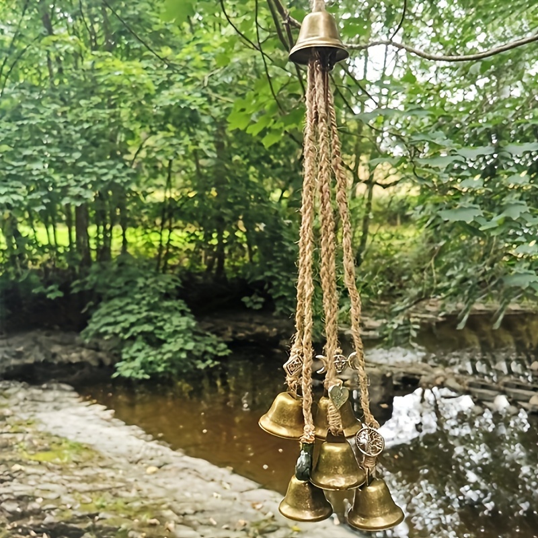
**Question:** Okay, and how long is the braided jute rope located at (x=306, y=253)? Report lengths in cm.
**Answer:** About 27.2 cm.

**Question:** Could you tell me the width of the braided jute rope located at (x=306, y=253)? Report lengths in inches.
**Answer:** About 0.3 in.

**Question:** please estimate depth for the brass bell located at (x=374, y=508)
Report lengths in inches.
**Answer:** About 20.9 in.

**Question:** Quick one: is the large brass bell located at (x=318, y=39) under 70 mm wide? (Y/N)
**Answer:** Y.

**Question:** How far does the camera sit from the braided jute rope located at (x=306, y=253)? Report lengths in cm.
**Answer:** About 53.3 cm.

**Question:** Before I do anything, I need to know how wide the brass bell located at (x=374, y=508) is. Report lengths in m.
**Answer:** About 0.037 m.

